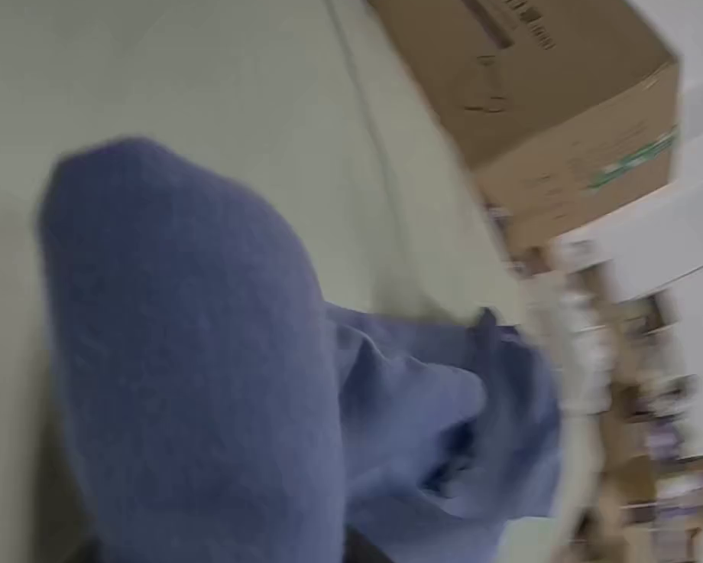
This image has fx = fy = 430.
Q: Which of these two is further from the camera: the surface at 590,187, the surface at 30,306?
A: the surface at 590,187
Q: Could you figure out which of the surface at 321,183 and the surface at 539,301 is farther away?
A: the surface at 539,301
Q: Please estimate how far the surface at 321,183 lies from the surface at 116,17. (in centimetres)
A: ~13.9 cm
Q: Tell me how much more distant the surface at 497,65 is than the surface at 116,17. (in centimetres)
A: ~63.3 cm
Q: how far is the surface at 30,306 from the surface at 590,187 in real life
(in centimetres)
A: ~107.6 cm
